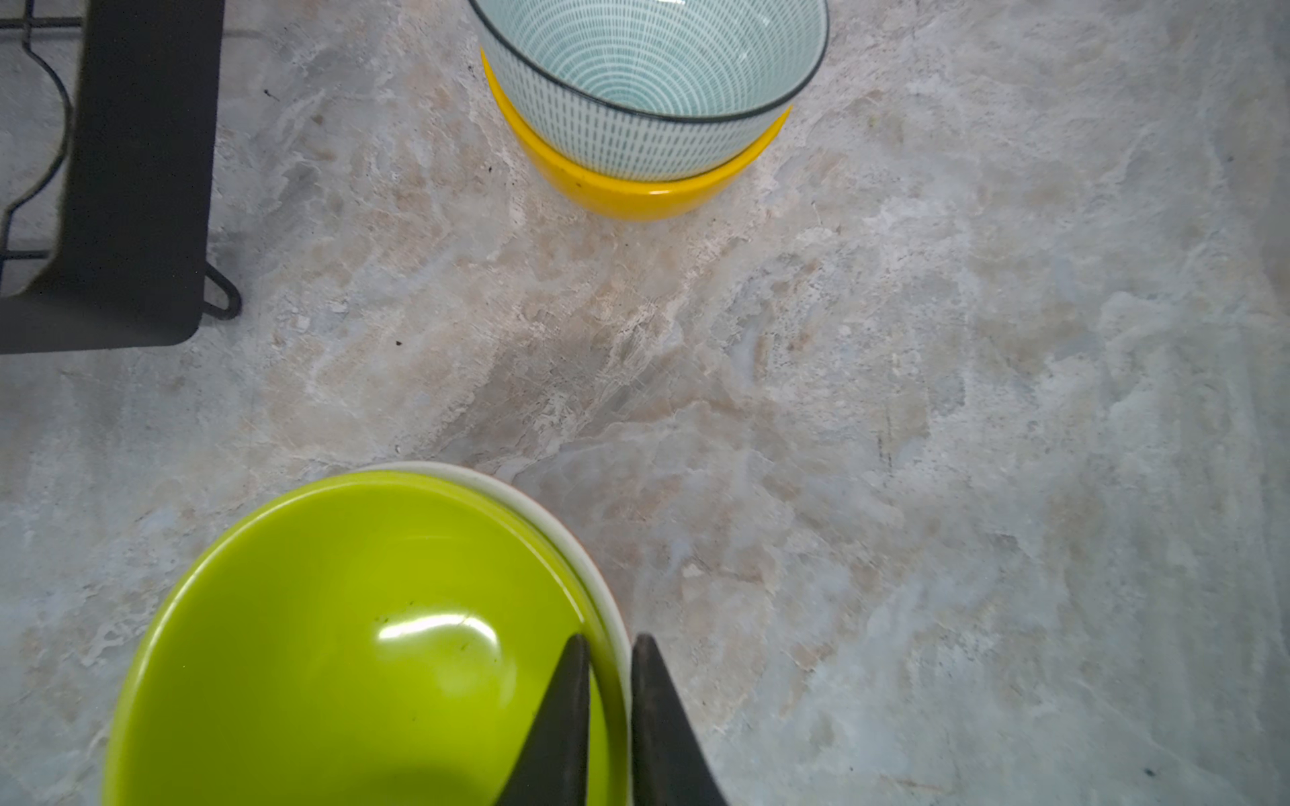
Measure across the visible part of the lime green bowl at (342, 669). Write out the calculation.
Real size ≈ 10.9 cm
Edges: (146, 634), (625, 634)
Size in the image = 625 − 146 = 479 px
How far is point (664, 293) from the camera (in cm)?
20.9
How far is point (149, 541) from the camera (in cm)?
18.2
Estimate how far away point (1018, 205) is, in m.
0.228
